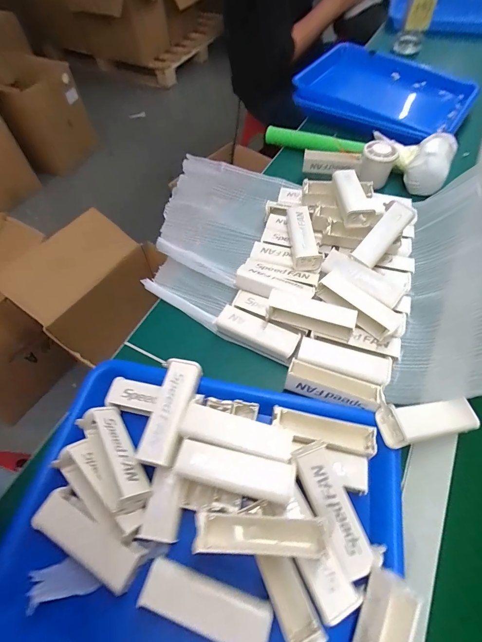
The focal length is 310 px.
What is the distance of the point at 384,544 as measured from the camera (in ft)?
0.882

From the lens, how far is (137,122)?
7.078ft

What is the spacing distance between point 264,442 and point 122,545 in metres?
0.147

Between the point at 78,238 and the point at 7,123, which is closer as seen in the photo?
the point at 78,238

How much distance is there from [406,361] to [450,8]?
4.274 ft

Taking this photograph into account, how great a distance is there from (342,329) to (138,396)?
23.9cm

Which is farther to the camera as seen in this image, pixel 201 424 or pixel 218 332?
pixel 218 332

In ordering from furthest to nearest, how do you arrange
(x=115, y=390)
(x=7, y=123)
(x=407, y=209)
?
(x=7, y=123) > (x=407, y=209) > (x=115, y=390)

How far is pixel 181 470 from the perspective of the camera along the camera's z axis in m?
0.283

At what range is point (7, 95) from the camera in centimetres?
145.9

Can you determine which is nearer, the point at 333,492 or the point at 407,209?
the point at 333,492

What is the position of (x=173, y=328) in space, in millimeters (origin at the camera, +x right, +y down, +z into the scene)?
(-90, 10, 420)

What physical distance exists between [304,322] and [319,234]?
0.160 metres

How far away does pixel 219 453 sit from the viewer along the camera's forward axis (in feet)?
0.925

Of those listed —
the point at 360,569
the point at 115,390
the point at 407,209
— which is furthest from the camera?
the point at 407,209

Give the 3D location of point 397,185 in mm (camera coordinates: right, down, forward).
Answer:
(288, -250, 579)

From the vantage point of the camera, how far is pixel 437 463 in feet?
1.050

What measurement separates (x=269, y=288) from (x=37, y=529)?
1.095 ft

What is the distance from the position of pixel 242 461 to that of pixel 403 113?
2.763 feet

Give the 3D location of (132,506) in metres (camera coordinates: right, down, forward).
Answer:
(-0.097, 0.164, 0.279)

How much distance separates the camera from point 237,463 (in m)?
0.278

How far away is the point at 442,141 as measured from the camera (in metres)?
0.513

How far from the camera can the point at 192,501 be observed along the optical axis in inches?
11.16
